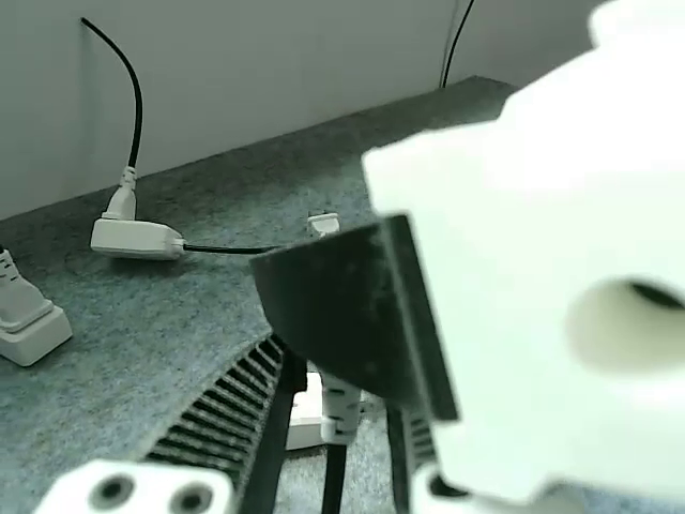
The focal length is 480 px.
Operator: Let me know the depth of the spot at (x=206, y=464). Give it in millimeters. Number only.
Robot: 76
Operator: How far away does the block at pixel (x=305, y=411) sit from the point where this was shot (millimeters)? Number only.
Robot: 205
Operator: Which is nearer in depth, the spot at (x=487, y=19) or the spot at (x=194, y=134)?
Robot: spot at (x=194, y=134)
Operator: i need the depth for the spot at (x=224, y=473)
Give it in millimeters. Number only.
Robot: 75
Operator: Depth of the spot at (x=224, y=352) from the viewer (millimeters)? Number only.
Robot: 257
